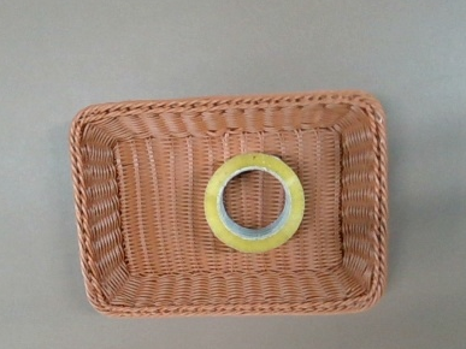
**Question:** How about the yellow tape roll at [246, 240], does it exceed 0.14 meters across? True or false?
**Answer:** false

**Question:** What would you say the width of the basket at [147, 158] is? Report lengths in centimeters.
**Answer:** 24.4 centimeters

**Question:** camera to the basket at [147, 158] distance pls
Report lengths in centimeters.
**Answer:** 57.4 centimeters

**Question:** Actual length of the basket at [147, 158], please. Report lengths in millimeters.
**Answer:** 346 millimeters

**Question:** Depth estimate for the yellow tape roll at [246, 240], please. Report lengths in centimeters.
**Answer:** 53.8 centimeters

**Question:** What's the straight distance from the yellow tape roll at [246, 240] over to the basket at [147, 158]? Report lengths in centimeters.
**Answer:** 15.9 centimeters

